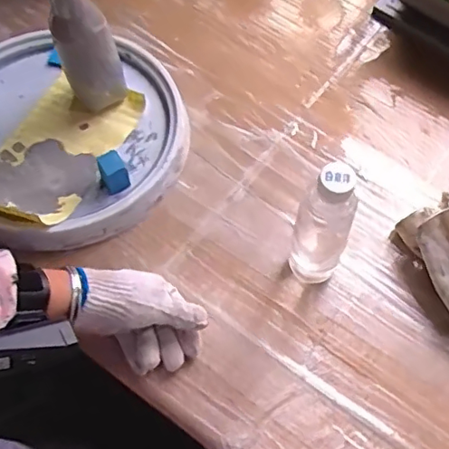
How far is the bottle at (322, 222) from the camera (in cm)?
53.2
